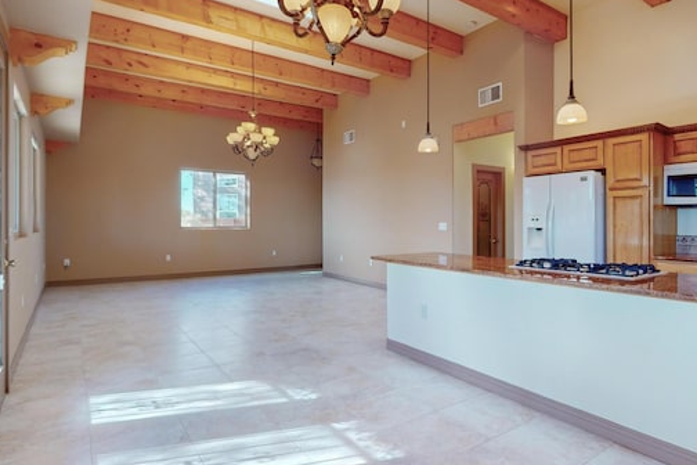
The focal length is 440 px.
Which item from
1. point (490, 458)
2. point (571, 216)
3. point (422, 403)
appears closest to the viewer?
point (490, 458)

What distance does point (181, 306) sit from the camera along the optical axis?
645 centimetres

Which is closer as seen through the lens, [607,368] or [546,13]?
[607,368]

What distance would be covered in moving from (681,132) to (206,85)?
6627 millimetres

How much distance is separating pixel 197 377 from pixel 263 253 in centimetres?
695

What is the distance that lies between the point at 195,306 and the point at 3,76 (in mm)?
3855

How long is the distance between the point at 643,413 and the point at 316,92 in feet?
25.2

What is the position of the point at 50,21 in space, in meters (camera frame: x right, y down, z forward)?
(-2.12, -1.50, 3.18)

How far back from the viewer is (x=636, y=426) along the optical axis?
236 centimetres

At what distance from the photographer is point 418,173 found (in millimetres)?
7071

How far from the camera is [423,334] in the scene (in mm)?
3812

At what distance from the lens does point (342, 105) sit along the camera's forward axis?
29.0 feet

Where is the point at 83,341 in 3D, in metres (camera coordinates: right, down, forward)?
(-2.72, 1.11, 4.70)

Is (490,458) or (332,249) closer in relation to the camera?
(490,458)

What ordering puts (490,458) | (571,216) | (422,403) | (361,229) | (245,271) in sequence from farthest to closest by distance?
(245,271), (361,229), (571,216), (422,403), (490,458)

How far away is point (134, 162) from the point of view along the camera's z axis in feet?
29.6

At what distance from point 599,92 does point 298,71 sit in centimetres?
440

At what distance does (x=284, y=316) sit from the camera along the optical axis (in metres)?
5.75

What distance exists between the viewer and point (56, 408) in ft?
9.97

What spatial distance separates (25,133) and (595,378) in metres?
5.75

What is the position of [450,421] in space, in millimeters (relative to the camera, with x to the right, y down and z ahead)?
(630, 1161, 2731)

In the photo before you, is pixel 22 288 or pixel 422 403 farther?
pixel 22 288

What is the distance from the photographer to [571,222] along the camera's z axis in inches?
184
